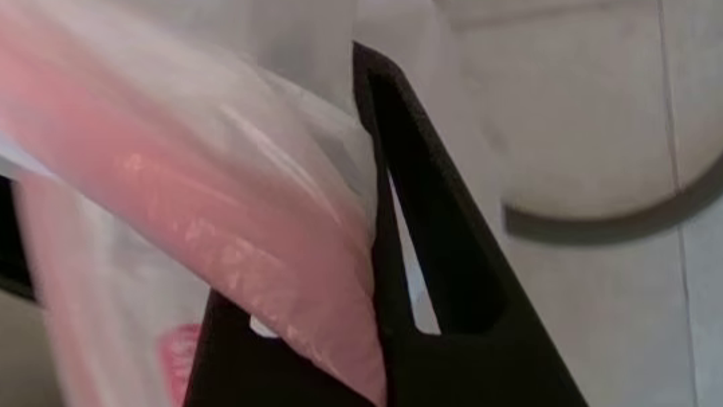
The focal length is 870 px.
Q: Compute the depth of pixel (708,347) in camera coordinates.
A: 68.3 cm.
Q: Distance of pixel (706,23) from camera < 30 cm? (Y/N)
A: N.
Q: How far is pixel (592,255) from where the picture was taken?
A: 66.7 cm.
